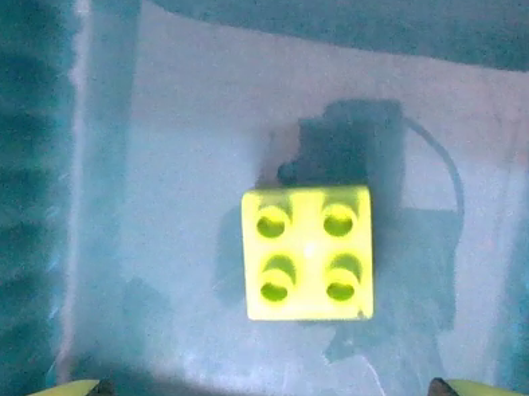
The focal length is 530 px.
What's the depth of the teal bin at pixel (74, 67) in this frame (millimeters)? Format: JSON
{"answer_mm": 157}
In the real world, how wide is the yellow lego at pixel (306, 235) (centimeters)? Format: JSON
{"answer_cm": 3.2}
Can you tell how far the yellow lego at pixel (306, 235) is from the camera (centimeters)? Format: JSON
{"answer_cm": 13.3}
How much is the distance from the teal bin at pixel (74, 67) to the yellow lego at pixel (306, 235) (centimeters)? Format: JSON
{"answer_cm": 8.7}
